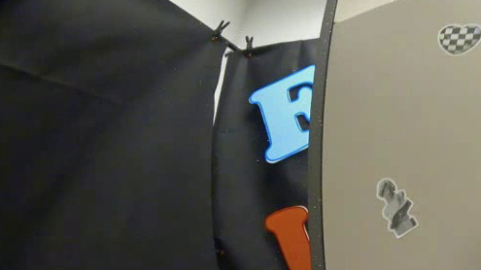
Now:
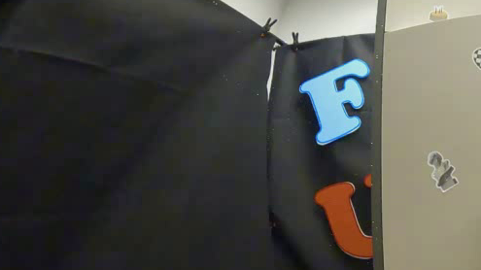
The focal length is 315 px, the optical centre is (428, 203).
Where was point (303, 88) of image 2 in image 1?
[253, 98]
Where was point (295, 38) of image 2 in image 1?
[249, 42]
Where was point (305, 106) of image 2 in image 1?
[255, 118]
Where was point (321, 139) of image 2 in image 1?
[271, 156]
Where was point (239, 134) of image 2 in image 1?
[181, 150]
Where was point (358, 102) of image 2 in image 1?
[312, 113]
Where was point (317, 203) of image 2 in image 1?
[267, 229]
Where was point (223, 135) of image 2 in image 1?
[164, 151]
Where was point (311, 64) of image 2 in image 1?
[264, 72]
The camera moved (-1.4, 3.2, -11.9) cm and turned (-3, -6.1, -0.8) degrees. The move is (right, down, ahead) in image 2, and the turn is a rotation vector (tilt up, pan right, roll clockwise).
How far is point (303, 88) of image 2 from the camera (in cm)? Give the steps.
Same point in image 1: (253, 98)
Lens distortion: too large to triangulate
Estimated depth ≈ 102.8 cm
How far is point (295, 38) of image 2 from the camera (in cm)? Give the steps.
Same point in image 1: (249, 42)
Lens distortion: too large to triangulate
Estimated depth ≈ 99.0 cm
